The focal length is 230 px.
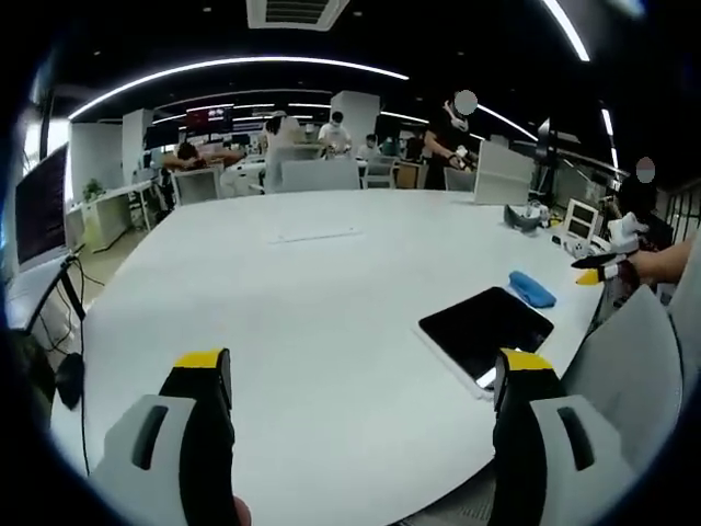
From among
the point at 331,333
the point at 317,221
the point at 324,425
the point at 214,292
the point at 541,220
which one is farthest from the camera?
the point at 541,220

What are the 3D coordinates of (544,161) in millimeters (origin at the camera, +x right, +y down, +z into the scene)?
(1515, -813, 1304)

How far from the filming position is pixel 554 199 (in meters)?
1.390

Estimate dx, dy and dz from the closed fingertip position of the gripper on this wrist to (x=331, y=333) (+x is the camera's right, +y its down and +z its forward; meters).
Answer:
(-0.037, 0.052, 0.192)

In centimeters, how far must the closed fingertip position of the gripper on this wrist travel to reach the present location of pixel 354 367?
16.1

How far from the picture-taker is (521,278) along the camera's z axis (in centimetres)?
40.8

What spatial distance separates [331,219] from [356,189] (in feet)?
2.079

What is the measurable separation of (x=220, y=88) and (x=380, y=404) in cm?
544.1

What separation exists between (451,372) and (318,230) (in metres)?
0.541

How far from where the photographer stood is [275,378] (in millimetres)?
238

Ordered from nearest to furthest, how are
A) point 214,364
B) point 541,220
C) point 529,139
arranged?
point 214,364, point 541,220, point 529,139

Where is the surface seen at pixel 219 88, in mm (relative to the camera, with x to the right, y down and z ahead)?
(-2832, -3510, 3057)

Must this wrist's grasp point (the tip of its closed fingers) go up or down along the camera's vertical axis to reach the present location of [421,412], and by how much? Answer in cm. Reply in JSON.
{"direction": "down", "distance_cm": 11.2}

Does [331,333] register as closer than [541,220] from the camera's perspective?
Yes

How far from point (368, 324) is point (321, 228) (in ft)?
1.407

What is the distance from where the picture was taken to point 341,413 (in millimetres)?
205

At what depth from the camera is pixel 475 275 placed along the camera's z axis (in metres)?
0.476

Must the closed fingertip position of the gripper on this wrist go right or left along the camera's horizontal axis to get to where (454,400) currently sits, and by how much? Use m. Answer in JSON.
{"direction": "right", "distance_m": 0.111}

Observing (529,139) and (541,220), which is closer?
(541,220)

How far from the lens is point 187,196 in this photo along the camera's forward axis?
153.1cm

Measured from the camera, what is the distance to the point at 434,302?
38.5 centimetres

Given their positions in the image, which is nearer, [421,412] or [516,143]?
[421,412]

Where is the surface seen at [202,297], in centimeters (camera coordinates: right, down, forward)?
(-29.7, 6.8, 36.2)

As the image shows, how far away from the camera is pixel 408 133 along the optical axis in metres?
4.606

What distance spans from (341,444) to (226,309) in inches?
11.18

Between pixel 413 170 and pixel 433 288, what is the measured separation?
3.656 m

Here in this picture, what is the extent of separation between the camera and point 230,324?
311 millimetres
